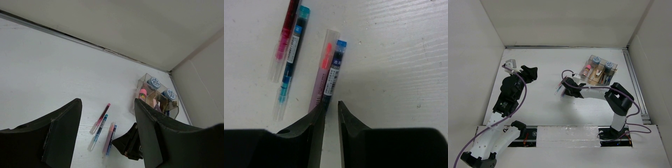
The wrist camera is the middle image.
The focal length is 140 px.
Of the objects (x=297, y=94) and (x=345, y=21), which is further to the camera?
(x=297, y=94)

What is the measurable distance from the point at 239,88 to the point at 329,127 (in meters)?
0.15

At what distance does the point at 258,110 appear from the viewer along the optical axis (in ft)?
0.68

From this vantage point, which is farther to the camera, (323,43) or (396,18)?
(323,43)

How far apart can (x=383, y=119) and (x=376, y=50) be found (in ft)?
0.24

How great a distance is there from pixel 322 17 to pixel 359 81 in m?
0.08

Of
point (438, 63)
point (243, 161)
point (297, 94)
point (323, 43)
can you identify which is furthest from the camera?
point (297, 94)

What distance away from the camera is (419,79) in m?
0.13

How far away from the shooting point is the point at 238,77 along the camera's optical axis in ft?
0.68

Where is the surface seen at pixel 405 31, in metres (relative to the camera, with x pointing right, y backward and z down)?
(0.062, -0.127, -0.047)

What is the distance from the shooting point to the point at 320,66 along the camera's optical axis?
6.27 inches

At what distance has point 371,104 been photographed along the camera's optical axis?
15.1 cm

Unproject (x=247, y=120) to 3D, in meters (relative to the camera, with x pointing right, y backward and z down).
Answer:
(-0.139, -0.221, 0.057)

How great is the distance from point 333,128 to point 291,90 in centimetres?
7.1

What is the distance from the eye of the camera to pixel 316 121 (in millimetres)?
94

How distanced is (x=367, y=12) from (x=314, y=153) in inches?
4.94

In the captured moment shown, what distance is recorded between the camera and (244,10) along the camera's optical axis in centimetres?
17.7

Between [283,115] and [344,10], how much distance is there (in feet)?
0.50

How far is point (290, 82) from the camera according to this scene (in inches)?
6.98

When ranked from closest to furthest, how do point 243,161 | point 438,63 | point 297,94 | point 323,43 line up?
point 243,161, point 438,63, point 323,43, point 297,94

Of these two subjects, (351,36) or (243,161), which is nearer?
(243,161)

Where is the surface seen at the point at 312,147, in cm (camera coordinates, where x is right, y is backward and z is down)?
(-1.2, -7.0, 3.1)

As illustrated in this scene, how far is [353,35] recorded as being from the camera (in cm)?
14.1
